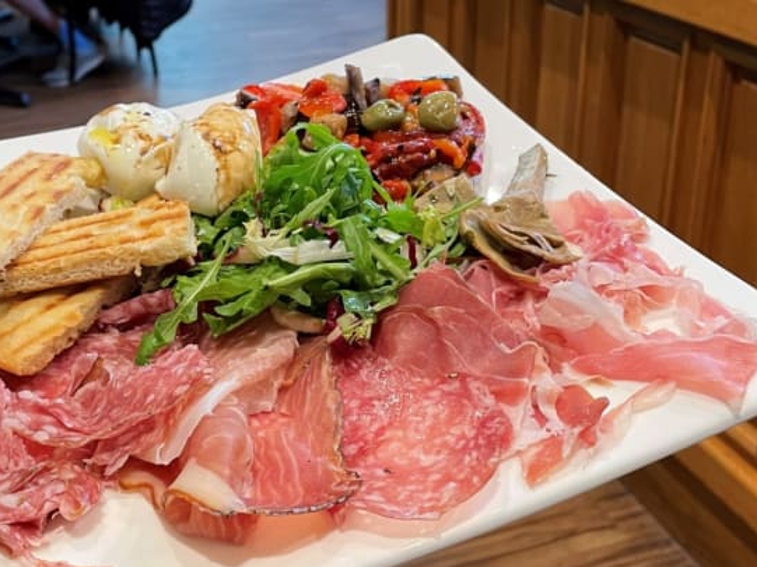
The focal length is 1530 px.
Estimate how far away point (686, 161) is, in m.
0.739
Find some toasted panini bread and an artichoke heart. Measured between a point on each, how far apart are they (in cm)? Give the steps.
Toasted panini bread: pixel (51, 259), depth ≈ 55.3 cm
Artichoke heart: pixel (511, 220), depth ≈ 56.9 cm
Offset across the image ≈ 16.9 cm
Depth offset = 56.9 - 55.3 = 1.6 cm
Distance = √(offset across the image² + depth offset²) = √(16.9² + 1.6²) = 17.0 cm
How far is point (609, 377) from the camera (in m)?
0.511
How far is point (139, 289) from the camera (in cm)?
57.2
